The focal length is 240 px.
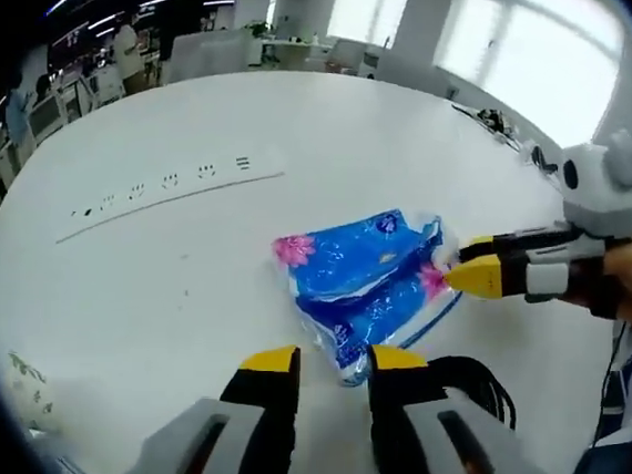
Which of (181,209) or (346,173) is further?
(346,173)

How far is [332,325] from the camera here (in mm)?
133

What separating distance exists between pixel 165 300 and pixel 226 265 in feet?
0.18

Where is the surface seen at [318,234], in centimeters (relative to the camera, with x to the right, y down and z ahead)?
(0.2, -0.2, 18.5)

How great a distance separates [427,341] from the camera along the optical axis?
14.3 centimetres

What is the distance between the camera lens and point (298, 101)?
0.41 meters

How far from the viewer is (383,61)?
0.98 metres

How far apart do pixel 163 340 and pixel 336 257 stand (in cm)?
13.8

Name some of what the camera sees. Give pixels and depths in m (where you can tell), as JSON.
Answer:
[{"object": "white table", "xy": [194, 269], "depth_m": 0.155}, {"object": "long white power strip", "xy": [166, 186], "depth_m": 0.206}, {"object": "blue tissue pack", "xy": [357, 282], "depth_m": 0.138}, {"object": "coiled black cable", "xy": [474, 382]}]

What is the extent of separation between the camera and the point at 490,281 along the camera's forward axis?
129 millimetres

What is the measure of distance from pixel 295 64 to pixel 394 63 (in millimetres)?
1901

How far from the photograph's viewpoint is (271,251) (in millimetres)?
176

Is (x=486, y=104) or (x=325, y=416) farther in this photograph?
(x=486, y=104)

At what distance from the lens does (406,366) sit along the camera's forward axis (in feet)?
0.28

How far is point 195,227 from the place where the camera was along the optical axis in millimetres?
179

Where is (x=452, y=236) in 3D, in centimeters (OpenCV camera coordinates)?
(14.6, -0.2, 22.1)

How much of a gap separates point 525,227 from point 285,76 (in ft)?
2.30

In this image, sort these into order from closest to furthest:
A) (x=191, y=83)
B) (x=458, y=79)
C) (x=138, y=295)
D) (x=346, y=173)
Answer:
(x=138, y=295)
(x=346, y=173)
(x=191, y=83)
(x=458, y=79)
